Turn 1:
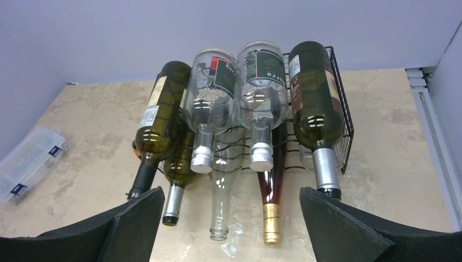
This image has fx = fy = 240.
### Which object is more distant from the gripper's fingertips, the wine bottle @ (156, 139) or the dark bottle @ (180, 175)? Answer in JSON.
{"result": "dark bottle"}

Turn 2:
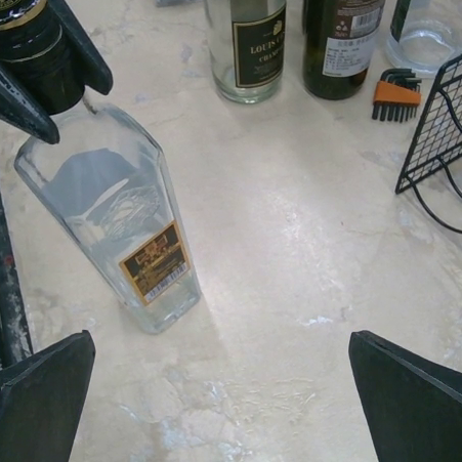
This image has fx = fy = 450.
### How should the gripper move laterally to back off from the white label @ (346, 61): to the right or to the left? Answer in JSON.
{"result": "left"}

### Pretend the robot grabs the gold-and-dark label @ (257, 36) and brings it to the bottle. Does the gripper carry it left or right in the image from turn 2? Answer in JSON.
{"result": "right"}

